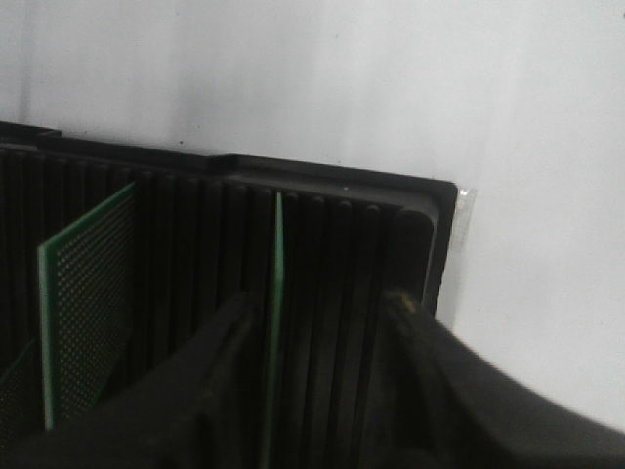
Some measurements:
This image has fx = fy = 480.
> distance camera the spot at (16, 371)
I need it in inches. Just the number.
7.2
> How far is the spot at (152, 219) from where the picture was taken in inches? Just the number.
7.1
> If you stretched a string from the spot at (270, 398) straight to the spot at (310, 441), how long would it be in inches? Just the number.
0.9
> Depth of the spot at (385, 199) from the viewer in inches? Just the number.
6.4
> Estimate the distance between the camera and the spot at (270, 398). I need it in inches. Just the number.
7.0
